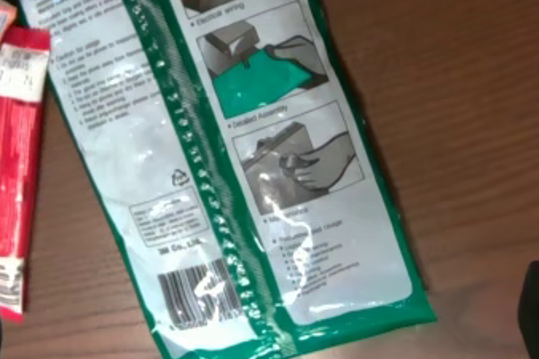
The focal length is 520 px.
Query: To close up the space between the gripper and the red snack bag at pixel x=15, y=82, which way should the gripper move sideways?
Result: left
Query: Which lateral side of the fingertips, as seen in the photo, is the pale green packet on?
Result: left
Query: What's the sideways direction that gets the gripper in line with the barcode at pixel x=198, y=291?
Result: left
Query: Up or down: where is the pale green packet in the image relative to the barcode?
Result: up
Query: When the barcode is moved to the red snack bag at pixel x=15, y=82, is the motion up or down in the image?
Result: up
